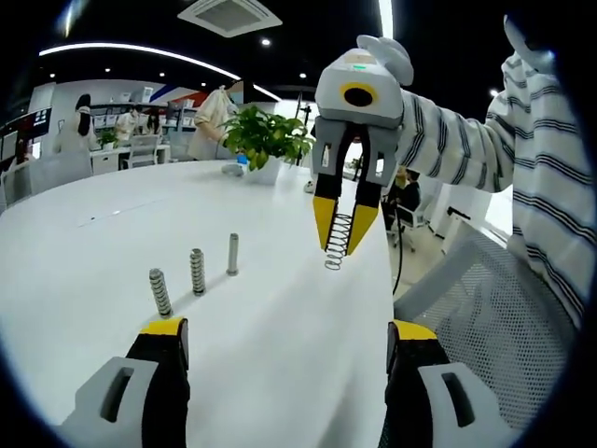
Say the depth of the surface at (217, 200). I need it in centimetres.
52.4 cm

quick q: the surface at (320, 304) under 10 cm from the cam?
no

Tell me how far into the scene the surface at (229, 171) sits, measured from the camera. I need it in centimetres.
89.5 cm

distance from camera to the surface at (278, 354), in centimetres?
16.3 cm

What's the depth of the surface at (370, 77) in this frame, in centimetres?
10.2 cm

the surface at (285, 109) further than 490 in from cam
no

